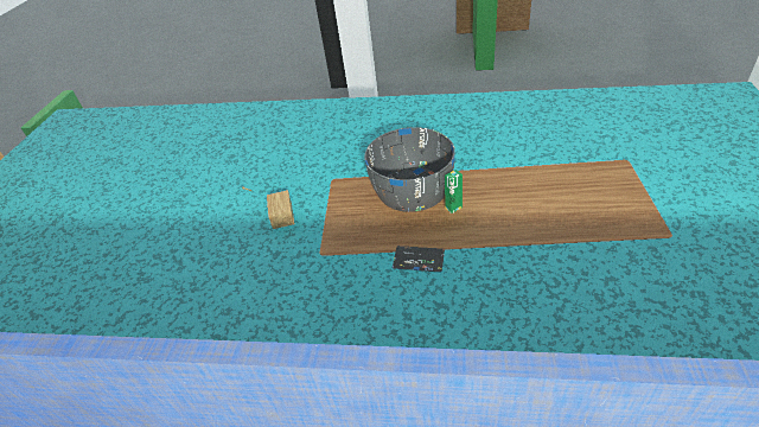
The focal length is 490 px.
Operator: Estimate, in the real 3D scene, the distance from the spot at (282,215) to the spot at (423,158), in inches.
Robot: 12.5 inches
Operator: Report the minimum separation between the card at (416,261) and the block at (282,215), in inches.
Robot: 8.4 inches
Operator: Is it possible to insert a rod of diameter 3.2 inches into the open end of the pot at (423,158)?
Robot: yes
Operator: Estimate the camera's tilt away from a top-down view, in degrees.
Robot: 48 degrees
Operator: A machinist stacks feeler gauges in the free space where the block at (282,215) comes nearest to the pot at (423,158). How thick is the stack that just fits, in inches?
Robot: 6.4 inches
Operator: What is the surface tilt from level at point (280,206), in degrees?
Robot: 1 degree
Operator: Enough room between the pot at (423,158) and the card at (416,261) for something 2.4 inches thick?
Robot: yes
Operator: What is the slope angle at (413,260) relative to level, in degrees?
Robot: 0 degrees
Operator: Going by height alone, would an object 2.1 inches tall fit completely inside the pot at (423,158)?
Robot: yes
